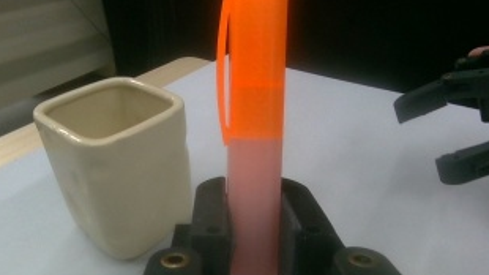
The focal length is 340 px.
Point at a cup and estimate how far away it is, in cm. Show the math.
Location: (111, 125)
Edge pixels: (98, 83), (156, 242)
Apparent size = sqrt((156 - 98)**2 + (242 - 83)**2) = 169 px
Actual size ~ 12.7 cm
Depth = focal length * actual size / apparent size = 340 * 12.7 / 169 = 25.6 cm
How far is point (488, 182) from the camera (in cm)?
33.1
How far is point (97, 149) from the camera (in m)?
0.191
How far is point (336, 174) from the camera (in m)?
0.341
